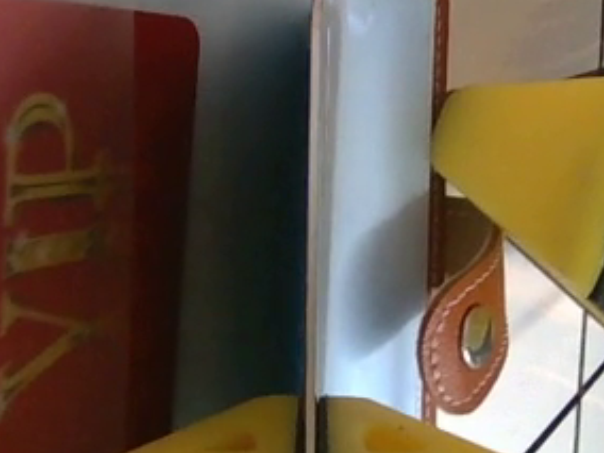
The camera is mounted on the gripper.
the depth at pixel column 188, row 24?

3.8 inches

How much extra depth does pixel column 517, row 266 have over pixel column 145, row 22?

4.7 inches

Work out how far pixel column 18, row 41 is from the camera's viewpoint.

3.0 inches

Estimate depth: pixel column 283, row 173.

4.5 inches

What's the depth of pixel column 434, row 207 in this frame?

5.8 inches

